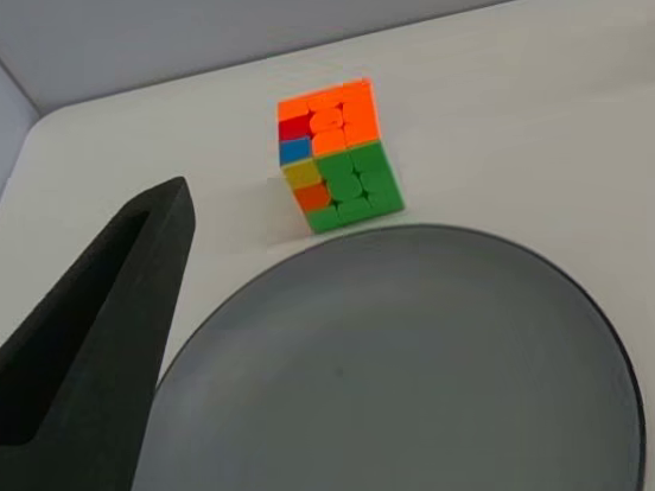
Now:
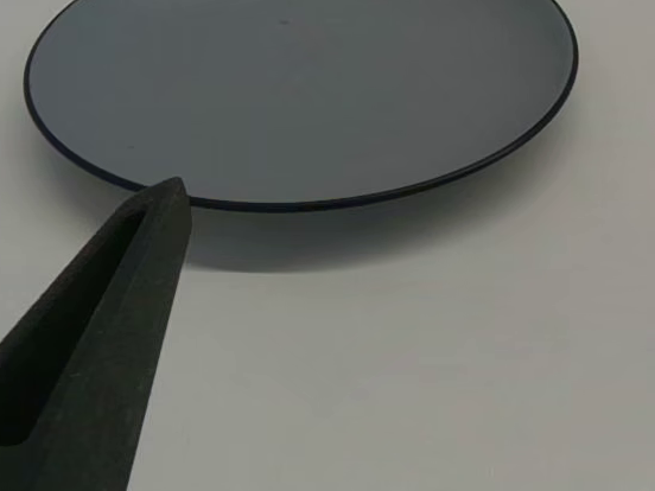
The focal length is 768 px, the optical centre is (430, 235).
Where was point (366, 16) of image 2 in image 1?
[419, 345]
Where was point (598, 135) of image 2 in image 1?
out of view
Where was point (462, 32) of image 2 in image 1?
[518, 359]
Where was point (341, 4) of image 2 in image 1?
[391, 331]
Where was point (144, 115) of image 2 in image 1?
out of view
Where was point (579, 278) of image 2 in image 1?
out of view
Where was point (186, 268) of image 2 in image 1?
out of view
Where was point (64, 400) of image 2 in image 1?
on the gripper
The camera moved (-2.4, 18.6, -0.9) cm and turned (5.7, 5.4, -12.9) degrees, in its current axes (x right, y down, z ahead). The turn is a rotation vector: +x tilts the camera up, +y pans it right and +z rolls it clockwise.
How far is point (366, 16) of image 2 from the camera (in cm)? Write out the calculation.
Match in image 1: (419, 345)
Lens distortion: small
Corrected for the turn = (419, 345) rotated by (-5.7, -5.4, 12.9) degrees = (312, 411)
Disparity in y = 411 − 16 = 395 px
Pixels from centre = 411 − 235 = 176 px
Depth = (focal length × move down − pixels from centre × move ahead) ÷ disparity = (768 × 18.6 − 176 × (-0.9)) ÷ 395 = (14284.8 − (-158.4)) ÷ 395 = 14443.2 ÷ 395 = 36.6 cm
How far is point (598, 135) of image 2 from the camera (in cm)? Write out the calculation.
Match in image 1: out of view, so can't triangulate
Estimated depth ≈ 31.0 cm
